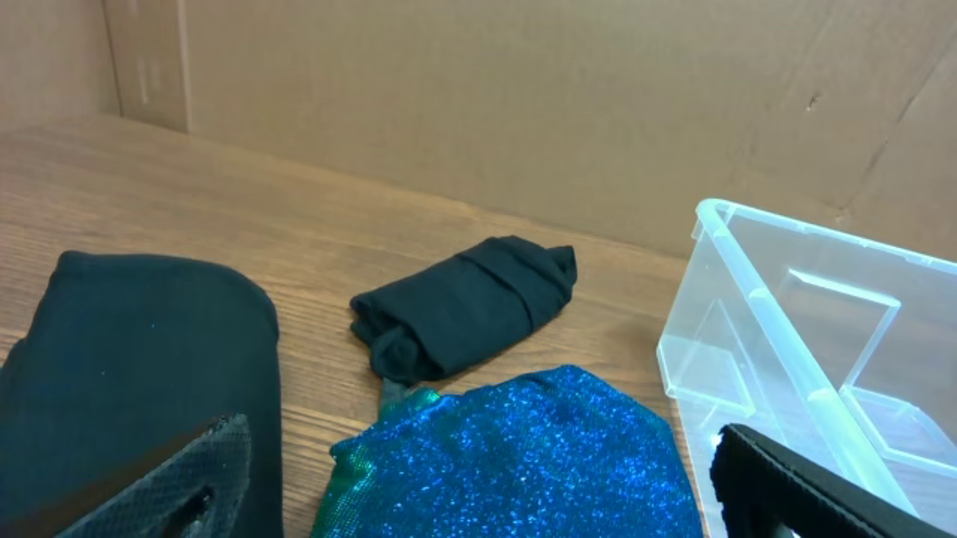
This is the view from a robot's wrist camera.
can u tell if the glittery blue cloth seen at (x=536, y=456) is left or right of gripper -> right
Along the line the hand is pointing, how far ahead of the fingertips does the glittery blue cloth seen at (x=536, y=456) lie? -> 8.7 cm
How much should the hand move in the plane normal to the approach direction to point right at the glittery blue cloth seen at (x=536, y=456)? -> right 2.5 cm and down 9.8 cm
